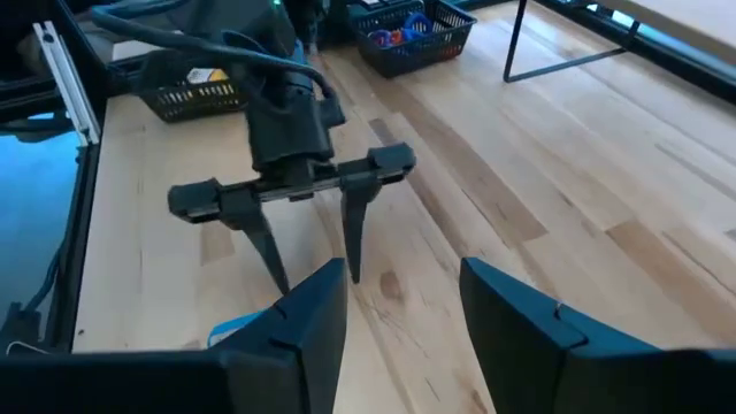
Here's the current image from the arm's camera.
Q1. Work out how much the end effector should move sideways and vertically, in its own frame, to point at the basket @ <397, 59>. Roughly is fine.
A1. It's 2cm to the right and 7cm up in the gripper's frame.

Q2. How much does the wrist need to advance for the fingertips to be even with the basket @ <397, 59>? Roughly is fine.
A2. 44cm from the fingertips.

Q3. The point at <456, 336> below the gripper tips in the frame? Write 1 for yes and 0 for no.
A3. 1.

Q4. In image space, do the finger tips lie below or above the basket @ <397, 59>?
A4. In the image, the finger tips are below the basket @ <397, 59>.

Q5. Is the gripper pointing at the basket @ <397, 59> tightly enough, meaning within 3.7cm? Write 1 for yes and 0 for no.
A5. 0

